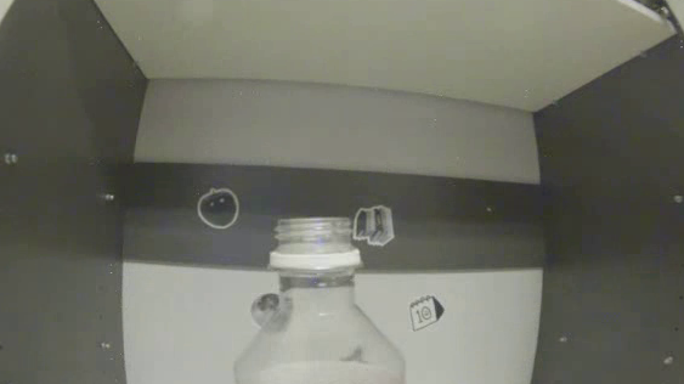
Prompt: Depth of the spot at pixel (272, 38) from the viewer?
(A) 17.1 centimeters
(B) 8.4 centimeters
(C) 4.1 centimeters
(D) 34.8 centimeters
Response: D

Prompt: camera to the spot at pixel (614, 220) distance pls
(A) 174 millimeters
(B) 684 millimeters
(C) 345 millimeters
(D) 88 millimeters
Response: C

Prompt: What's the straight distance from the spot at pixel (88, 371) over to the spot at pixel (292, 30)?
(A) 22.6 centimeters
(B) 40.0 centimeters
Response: B

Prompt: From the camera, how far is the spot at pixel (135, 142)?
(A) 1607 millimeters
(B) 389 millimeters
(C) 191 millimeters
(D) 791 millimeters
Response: B

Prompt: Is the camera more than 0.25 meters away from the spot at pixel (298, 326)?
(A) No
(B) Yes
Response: A

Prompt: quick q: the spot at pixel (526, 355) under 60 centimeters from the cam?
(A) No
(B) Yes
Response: B

